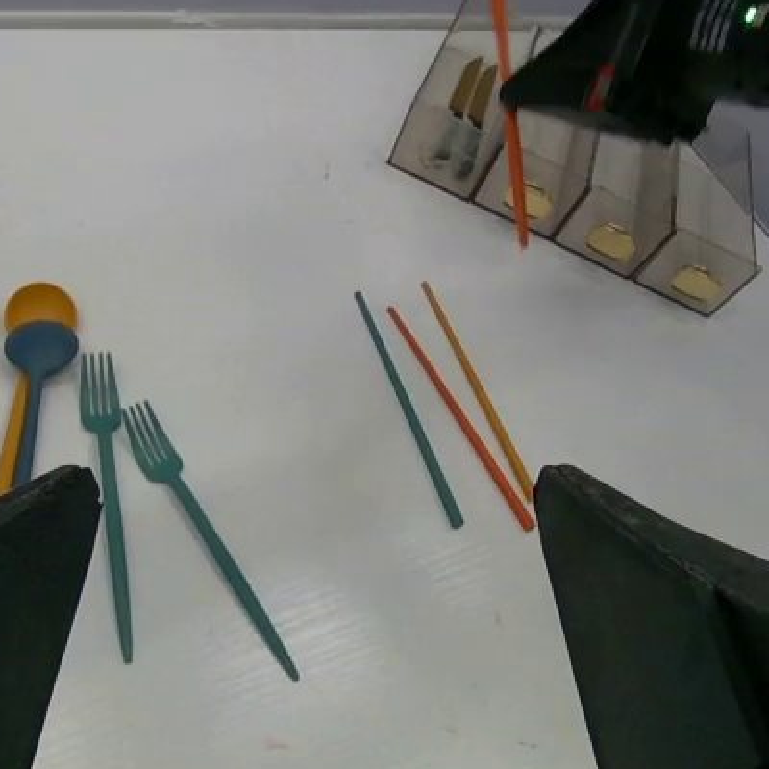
Are my fingertips within 190 mm of the red chopstick seen at (446, 396)? (Y/N)
N

If the hand keeps moving straight where it points, how far until the fingertips are level with the dark blue spoon seen at (41, 348)?
roughly 217 mm

Current distance from fingertips to the teal fork seen at (160, 464)?
roughly 302 mm

Fingertips to the teal chopstick seen at (383, 350): how far?
roughly 384 mm

How far are the gripper fingertips from the orange spoon seen at (41, 300)?
roughly 364 mm

